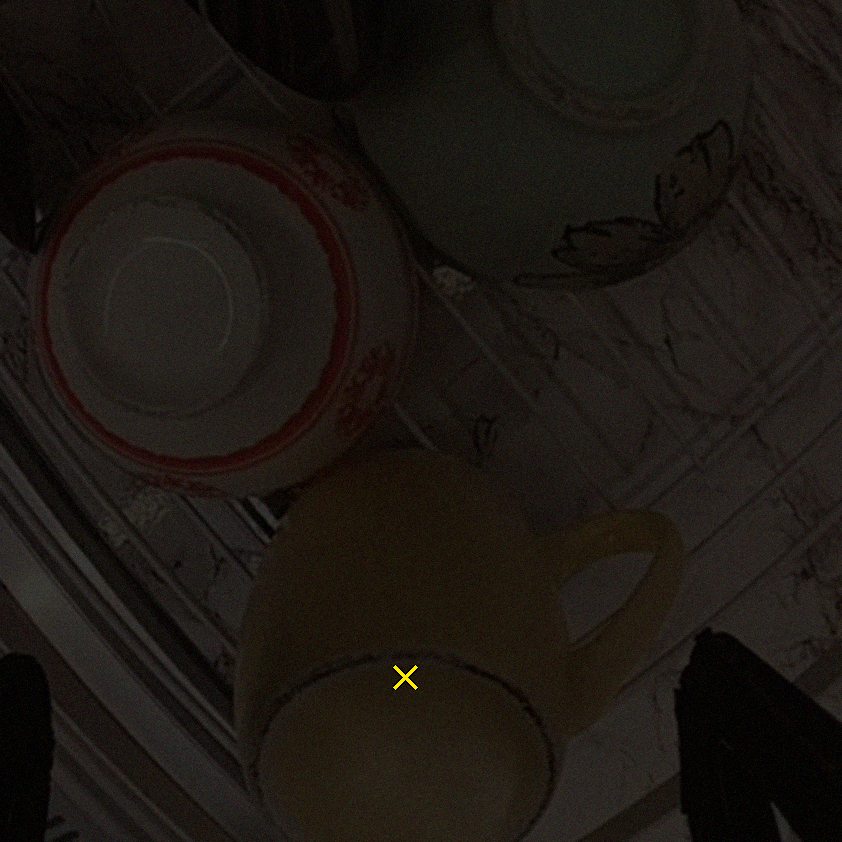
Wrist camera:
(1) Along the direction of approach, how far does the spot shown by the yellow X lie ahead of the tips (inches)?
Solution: approximately 0.6 inches
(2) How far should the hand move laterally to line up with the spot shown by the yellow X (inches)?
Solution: 0.3 inches to the right
